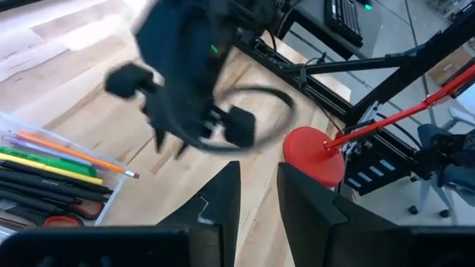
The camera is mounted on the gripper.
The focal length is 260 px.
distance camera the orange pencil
Roughly 35.8 centimetres.
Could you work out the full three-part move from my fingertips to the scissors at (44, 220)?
Left 24.6 centimetres, down 15.6 centimetres, forward 15.4 centimetres.
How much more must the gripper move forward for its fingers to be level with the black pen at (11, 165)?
Roughly 18.8 centimetres.
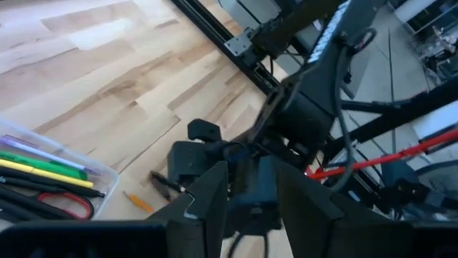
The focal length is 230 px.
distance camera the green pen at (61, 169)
Roughly 32.5 centimetres.
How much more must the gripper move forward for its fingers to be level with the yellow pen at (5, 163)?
Roughly 16.5 centimetres.
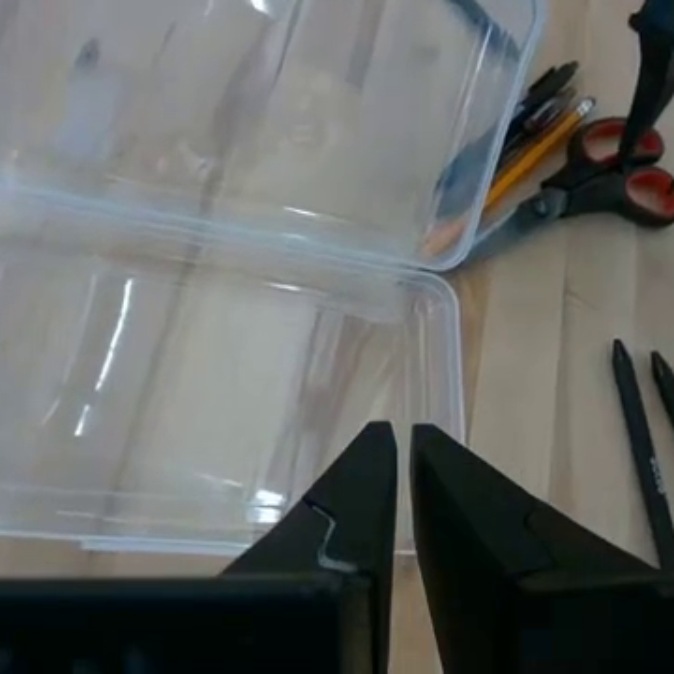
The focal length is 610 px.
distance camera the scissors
Roughly 34.3 centimetres.
